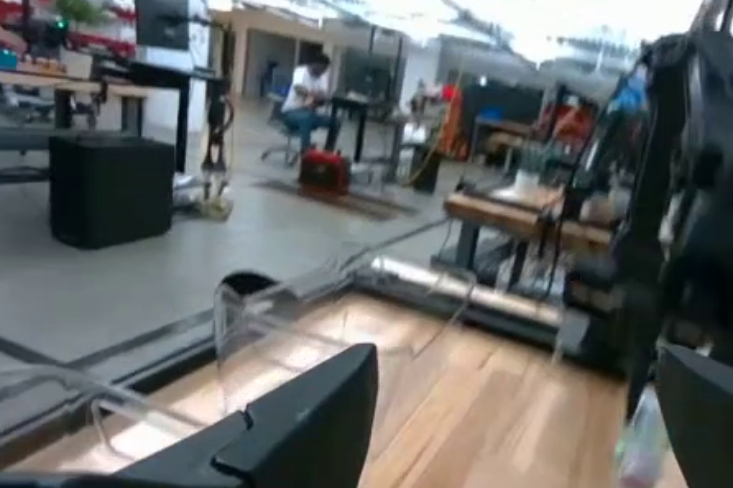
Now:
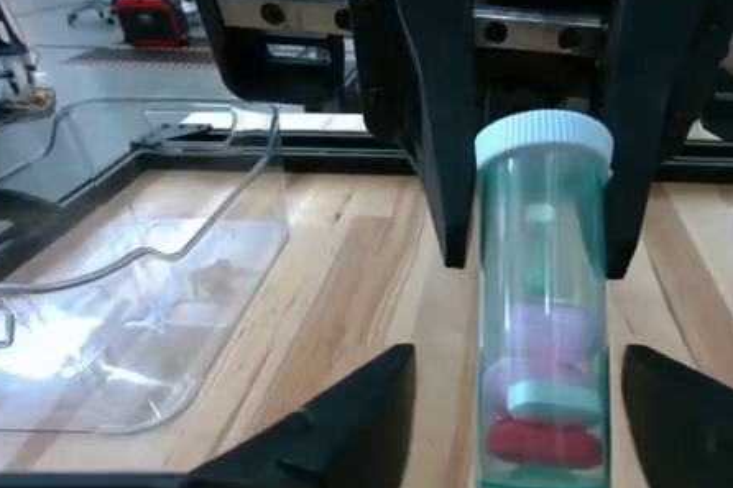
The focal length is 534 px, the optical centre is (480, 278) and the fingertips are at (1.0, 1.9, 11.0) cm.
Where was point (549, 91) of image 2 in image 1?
[702, 328]
